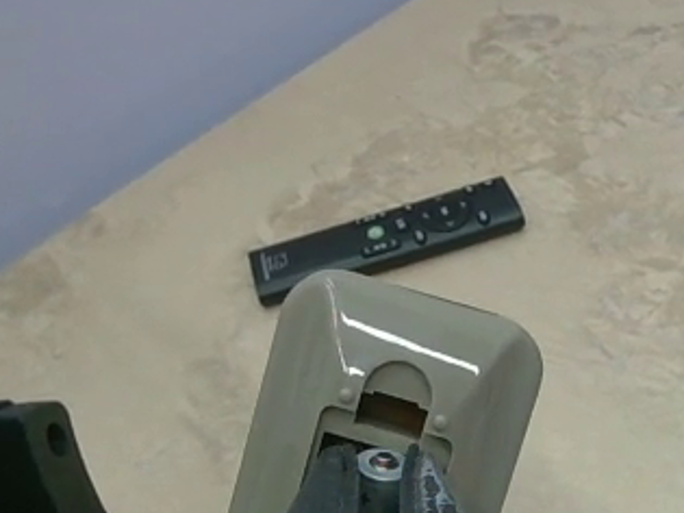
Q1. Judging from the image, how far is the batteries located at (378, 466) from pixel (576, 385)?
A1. Approximately 284 mm

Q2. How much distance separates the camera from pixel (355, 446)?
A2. Approximately 144 mm

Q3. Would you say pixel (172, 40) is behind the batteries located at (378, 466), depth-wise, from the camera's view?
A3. Yes

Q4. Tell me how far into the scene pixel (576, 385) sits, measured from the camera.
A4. Approximately 392 mm

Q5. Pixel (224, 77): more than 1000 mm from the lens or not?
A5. No

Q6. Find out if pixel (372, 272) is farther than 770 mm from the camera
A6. No

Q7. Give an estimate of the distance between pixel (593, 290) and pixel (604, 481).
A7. Approximately 111 mm

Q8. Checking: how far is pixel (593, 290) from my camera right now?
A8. Approximately 431 mm

